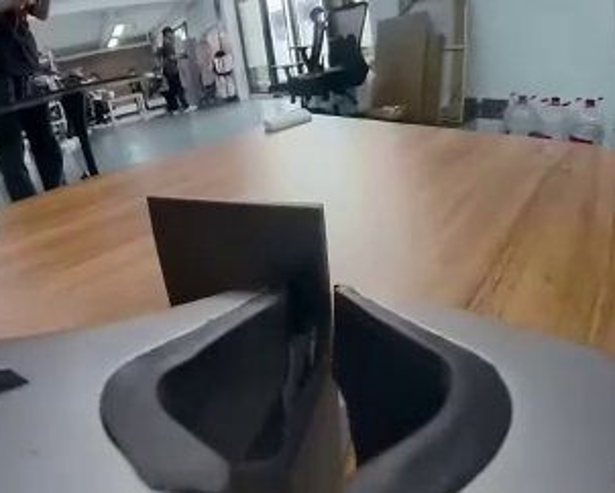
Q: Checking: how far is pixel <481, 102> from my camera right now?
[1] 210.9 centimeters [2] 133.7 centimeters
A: [1]
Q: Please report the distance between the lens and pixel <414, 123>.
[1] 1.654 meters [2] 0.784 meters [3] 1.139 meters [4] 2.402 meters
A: [4]
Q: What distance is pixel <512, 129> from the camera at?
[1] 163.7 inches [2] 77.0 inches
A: [2]
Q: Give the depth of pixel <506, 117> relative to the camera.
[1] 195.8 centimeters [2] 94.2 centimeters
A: [1]
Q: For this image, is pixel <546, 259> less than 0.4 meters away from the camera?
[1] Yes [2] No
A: [1]
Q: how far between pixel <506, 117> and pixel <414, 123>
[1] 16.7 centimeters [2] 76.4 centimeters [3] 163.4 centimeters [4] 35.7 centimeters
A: [2]
